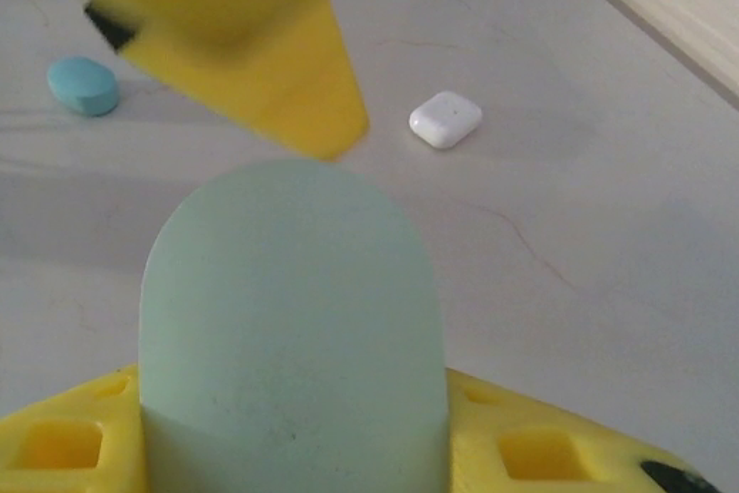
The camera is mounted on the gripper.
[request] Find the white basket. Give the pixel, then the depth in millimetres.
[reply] There isn't a white basket in this view.
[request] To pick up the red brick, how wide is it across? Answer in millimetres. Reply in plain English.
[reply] I can't answer that: there isn't a red brick in the photo.
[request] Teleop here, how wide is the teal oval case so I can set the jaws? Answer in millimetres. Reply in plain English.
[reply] Measured across, the teal oval case comes to 61 millimetres.
